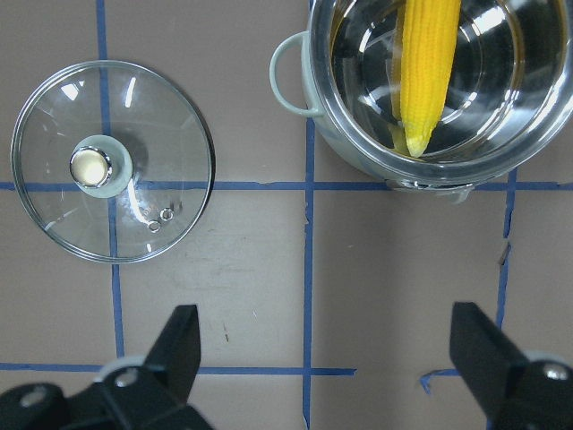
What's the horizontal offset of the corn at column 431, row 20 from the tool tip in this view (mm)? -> right: 108mm
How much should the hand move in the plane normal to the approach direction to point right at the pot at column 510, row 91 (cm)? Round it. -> right: 19cm and up: 10cm
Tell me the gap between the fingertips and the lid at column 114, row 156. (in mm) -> about 363mm
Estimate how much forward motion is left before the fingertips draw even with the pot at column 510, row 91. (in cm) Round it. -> about 28cm
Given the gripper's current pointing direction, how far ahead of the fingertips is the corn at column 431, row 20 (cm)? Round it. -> about 26cm
